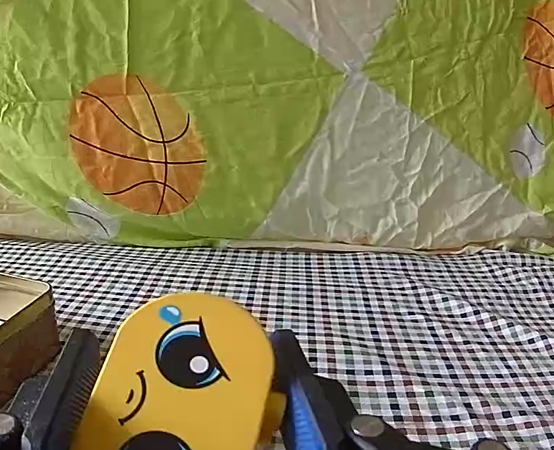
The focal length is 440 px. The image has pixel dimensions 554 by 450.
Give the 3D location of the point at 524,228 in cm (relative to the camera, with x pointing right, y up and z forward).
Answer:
(33.3, -0.4, 52.1)

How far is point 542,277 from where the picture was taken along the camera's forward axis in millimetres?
441

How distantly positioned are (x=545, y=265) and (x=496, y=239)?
0.08m

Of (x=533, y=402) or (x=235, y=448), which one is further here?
(x=533, y=402)

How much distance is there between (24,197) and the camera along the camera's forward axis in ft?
1.57

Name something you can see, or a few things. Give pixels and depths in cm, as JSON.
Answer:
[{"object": "face toy", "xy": [175, 421], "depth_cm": 8.4}]

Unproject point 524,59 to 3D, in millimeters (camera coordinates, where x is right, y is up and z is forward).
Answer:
(326, 202, 469)

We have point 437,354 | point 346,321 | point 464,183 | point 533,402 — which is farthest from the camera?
point 464,183

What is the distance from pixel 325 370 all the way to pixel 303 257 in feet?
0.72

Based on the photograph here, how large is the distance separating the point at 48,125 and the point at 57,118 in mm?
14

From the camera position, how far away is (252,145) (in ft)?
1.55

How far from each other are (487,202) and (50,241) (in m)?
0.56

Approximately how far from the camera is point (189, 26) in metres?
0.43

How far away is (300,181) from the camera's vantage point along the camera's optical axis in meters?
0.49

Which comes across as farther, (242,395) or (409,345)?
(409,345)

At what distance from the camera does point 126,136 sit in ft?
1.48

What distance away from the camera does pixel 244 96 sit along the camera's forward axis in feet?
1.49

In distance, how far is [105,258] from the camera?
0.47m
